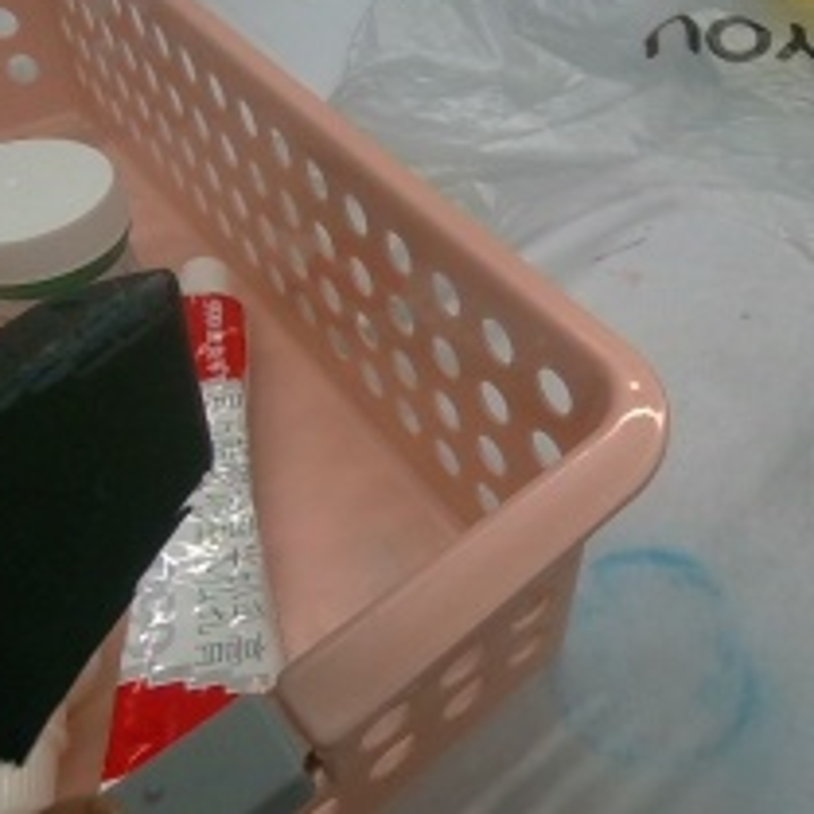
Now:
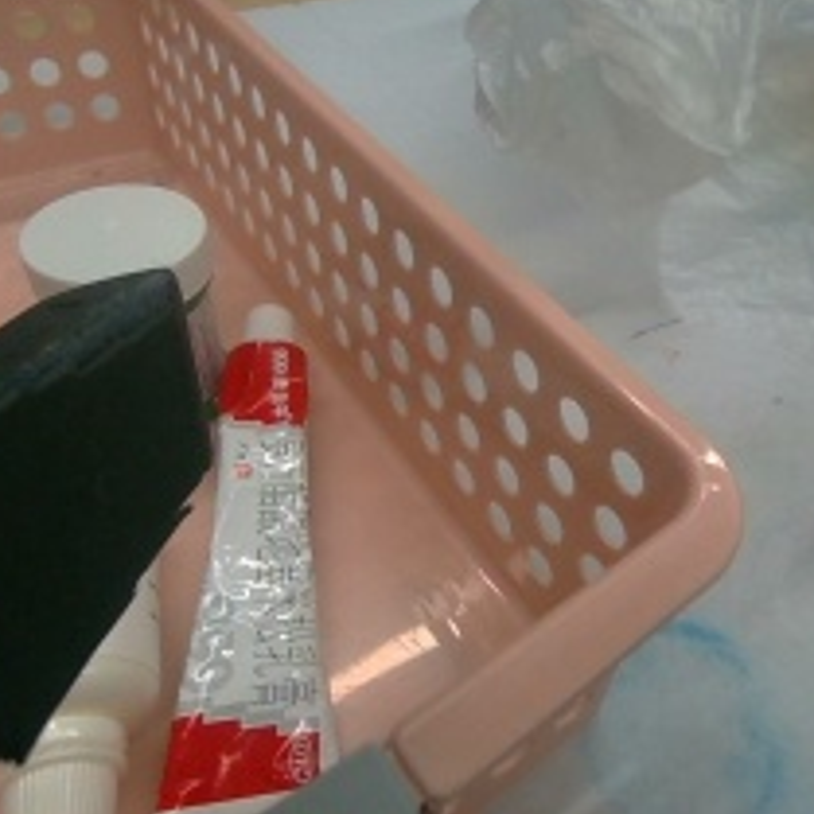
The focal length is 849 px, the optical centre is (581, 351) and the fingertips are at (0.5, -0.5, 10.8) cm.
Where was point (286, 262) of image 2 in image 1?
[217, 213]
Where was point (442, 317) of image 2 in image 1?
[362, 248]
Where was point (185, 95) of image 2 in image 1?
[97, 47]
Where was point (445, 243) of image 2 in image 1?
[358, 172]
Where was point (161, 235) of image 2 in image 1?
[65, 189]
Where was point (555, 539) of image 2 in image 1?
[498, 470]
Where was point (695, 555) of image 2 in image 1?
[614, 469]
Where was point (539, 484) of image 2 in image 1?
[476, 414]
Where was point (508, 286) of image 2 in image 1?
[420, 207]
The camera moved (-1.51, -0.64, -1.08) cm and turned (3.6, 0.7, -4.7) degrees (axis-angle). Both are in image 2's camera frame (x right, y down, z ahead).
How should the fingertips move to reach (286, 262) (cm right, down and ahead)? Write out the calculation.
Match in image 1: (217, 213)
Lens distortion: small
Without the rotation = (217, 213) rotated by (-3.6, -0.7, 4.7) degrees = (218, 237)
Shift in x = 218 − 286 = -68 px
Pixels from centre = 218 − 581 = -363 px
Depth = (focal length × move right − pixels from centre × move ahead) / shift = (849 × (-1.51) − (-363) × (-1.08)) / (-68) = (-1281.99 − 392.04) / (-68) = -1674.03 / (-68) = 24.6 cm
Right of the camera = (x − centre x) × depth / focal length = (286 − 581) × 24.6 / 849 = -8.5 cm
Down from the camera = (y − centre y) × depth / focal length = (262 − 351) × 24.6 / 849 = -2.6 cm
Offset = (right, down, depth) − fingertips = (-8.5, -2.6, 24.6) − (0.5, -0.5, 10.8) = (-9.0, -2.1, 13.8) cm
Between the fingers? no
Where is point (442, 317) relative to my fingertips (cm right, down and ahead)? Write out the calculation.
Match in image 1: (362, 248)
Lens distortion: small
Without the rotation = (362, 248) rotated by (-3.6, -0.7, 4.7) degrees = (359, 284)
Shift in x = 359 − 442 = -83 px
Pixels from centre = 359 − 581 = -222 px
Depth = (focal length × move right − pixels from centre × move ahead) / shift = (849 × (-1.51) − (-222) × (-1.08)) / (-83) = (-1281.99 − 239.76) / (-83) = -1521.75 / (-83) = 18.3 cm
Right of the camera = (x − centre x) × depth / focal length = (442 − 581) × 18.3 / 849 = -3.0 cm
Down from the camera = (y − centre y) × depth / focal length = (317 − 351) × 18.3 / 849 = -0.7 cm
Offset = (right, down, depth) − fingertips = (-3.0, -0.7, 18.3) − (0.5, -0.5, 10.8) = (-3.5, -0.2, 7.5) cm
Between the fingers? no
